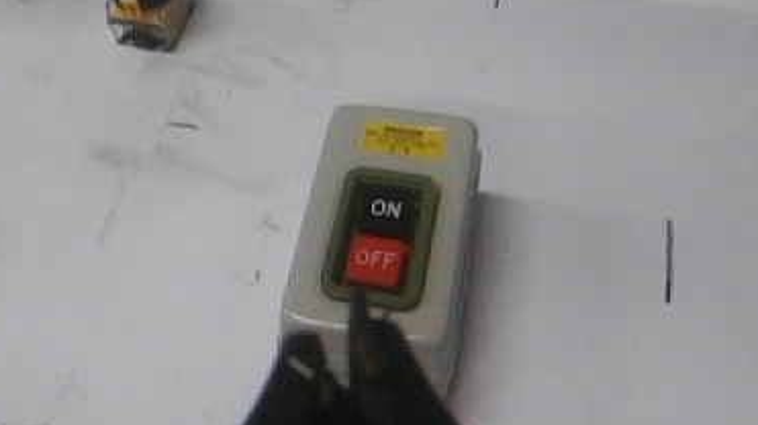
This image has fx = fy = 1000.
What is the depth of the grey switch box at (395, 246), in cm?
33.7
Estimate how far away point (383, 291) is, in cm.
31.9
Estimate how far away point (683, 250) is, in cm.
38.4
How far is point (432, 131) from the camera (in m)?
0.361
